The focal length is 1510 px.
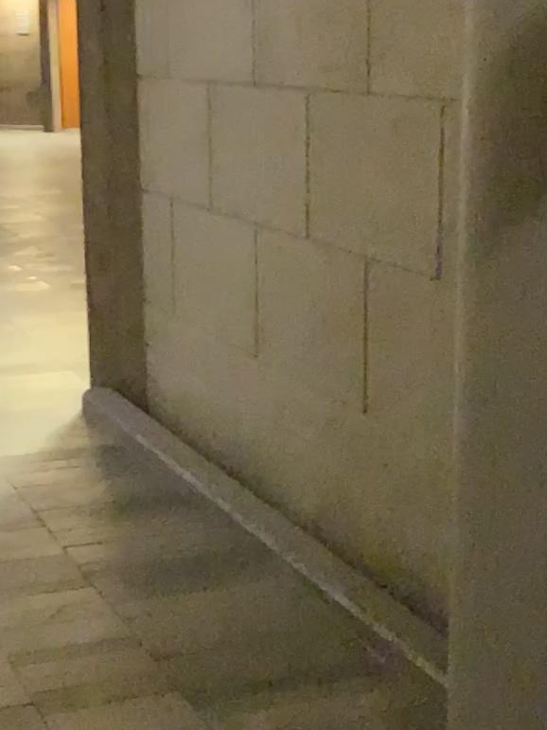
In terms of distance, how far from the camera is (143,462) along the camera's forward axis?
16.1 feet

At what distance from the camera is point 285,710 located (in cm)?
314

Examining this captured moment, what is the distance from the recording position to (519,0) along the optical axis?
206 centimetres

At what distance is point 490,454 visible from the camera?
2.21 metres

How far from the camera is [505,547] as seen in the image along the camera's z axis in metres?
2.23

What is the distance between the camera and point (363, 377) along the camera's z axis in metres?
3.78

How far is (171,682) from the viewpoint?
3.28 m

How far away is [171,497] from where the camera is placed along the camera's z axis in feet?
15.0

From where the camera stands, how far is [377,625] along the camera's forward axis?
3579 mm

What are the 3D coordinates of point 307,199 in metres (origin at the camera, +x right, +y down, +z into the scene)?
(0.09, -0.44, 4.01)
